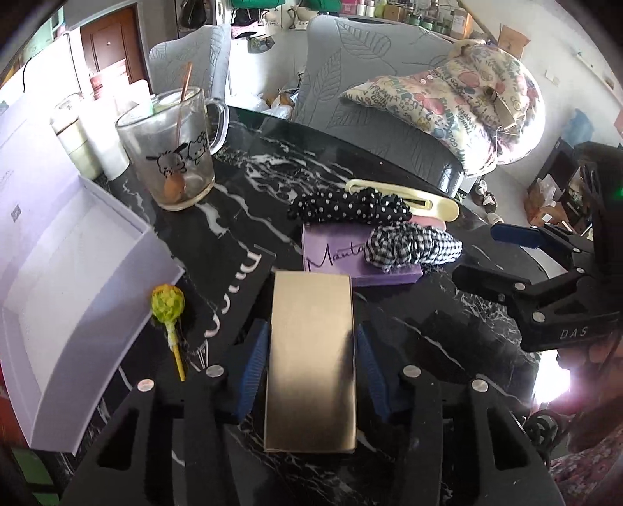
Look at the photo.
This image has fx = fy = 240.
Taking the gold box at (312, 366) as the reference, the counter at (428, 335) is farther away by 2.1 in.
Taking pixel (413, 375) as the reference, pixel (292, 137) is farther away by 9.0 in.
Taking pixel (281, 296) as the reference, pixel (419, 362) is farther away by 0.9 in.
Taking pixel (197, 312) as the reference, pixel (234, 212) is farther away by 2.2 in.
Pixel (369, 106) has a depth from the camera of 12.9 in.
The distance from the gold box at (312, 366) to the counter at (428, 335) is 4.1 in.
